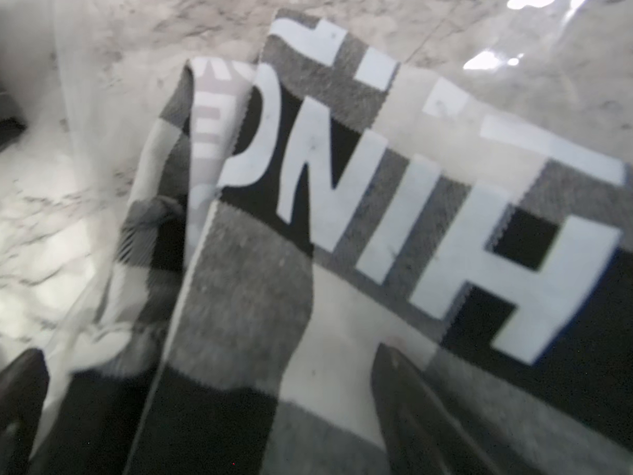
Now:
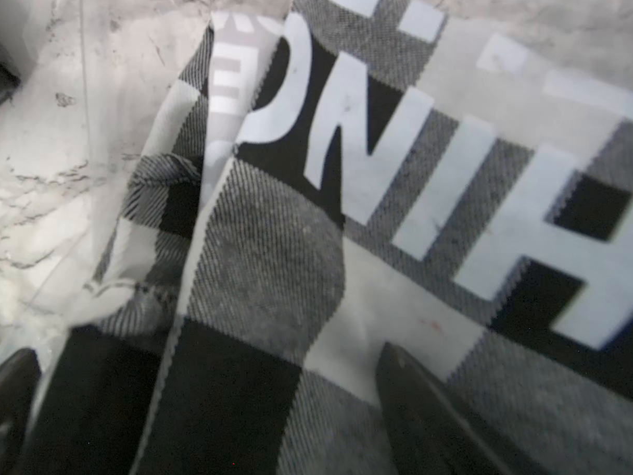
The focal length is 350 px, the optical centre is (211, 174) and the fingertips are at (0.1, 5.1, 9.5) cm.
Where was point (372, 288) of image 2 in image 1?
[341, 307]
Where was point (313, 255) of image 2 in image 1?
[287, 286]
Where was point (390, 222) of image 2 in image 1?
[353, 249]
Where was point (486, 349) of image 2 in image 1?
[439, 365]
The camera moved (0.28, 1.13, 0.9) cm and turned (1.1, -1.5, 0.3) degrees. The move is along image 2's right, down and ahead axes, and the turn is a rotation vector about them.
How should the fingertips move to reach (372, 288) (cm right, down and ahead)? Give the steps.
Same point in image 1: (341, 307)
Lens distortion: small, but non-square pixels can throw off triangulation
Depth by eye ≈ 9.7 cm
Right of the camera ≈ 4.5 cm
Down from the camera ≈ 2.9 cm
Offset = (right, down, depth) - fingertips = (4.5, 2.9, 9.7) - (0.1, 5.1, 9.5) = (4.4, -2.2, 0.2) cm
Would closing now pinch that exact spot? no
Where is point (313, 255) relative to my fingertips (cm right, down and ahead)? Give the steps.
Same point in image 1: (287, 286)
Lens distortion: small, but non-square pixels can throw off triangulation
Depth by eye ≈ 9.6 cm
Right of the camera = (x - centre x) · depth / focal length = (313 - 211) · 9.6 / 350 = 2.8 cm
Down from the camera = (y - centre y) · depth / focal length = (255 - 174) · 9.6 / 350 = 2.2 cm
Offset = (right, down, depth) - fingertips = (2.8, 2.2, 9.6) - (0.1, 5.1, 9.5) = (2.7, -2.9, 0.1) cm
Would closing now pinch that exact spot? no
